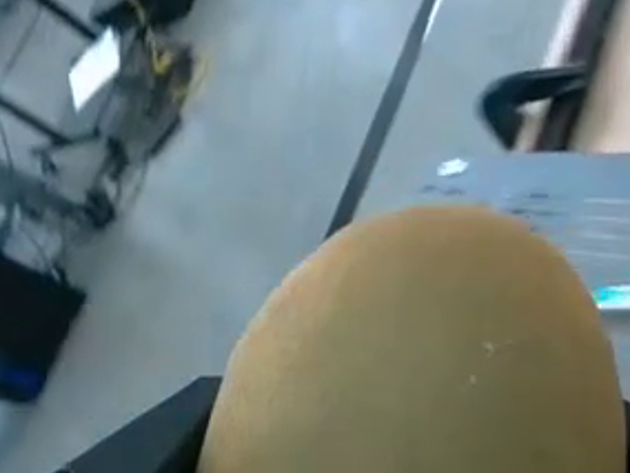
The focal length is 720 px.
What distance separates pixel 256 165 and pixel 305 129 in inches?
8.06

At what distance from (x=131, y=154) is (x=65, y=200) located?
32.4cm

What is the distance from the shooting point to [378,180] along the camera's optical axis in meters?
1.921

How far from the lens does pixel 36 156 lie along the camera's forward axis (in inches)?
130.22

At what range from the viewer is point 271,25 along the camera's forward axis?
8.858 ft

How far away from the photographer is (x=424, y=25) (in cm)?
209.8

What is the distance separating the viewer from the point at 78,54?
3.460 meters

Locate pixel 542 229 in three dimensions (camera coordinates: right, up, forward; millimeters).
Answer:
(99, 3, 313)

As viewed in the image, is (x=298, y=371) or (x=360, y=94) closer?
(x=298, y=371)

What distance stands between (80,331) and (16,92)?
5.829 feet

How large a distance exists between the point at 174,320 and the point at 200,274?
0.551ft

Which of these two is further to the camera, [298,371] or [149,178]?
[149,178]

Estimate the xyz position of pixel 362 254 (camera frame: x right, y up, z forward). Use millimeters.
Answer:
(5, -2, 81)

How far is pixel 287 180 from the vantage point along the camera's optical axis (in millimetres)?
2188

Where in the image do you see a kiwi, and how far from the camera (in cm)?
[407,445], 6.9 cm

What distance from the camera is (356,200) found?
195.2cm

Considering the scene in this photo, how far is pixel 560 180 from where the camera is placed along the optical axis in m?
0.320

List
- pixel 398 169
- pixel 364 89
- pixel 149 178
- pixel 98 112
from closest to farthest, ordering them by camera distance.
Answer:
pixel 398 169 < pixel 364 89 < pixel 149 178 < pixel 98 112
